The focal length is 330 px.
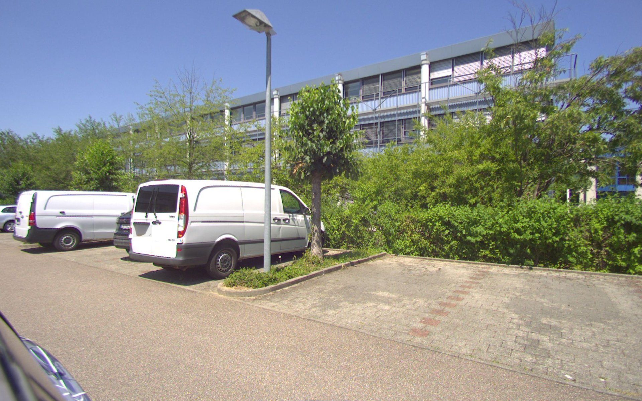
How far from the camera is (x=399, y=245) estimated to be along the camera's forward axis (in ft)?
29.6

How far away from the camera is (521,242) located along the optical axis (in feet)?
24.3

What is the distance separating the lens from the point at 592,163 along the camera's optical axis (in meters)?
8.80

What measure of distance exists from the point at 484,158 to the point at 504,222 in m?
2.46

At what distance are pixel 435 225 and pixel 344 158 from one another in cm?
301

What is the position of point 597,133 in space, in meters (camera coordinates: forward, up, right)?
(8.40, 1.62, 7.09)

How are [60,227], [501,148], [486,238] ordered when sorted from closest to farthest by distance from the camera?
[486,238] < [501,148] < [60,227]

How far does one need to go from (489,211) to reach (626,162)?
3.80 m

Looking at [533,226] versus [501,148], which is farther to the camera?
[501,148]

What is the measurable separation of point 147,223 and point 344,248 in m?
5.62

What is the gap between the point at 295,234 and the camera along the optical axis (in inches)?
323

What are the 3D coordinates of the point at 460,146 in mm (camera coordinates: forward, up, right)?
(9269, 1417, 4020)

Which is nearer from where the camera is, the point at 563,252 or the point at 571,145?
the point at 563,252

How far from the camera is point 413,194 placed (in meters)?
10.1

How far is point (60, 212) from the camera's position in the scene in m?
10.4

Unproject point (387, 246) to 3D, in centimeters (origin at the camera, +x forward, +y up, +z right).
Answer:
(938, -128, 200)

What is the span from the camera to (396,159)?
11573mm

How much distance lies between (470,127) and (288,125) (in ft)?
17.4

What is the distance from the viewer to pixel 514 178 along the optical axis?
829 cm

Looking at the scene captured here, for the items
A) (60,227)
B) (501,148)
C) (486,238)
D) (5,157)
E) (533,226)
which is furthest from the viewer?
(5,157)

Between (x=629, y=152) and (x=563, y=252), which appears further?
(x=629, y=152)

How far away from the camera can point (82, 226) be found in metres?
10.9

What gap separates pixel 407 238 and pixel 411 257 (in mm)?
543
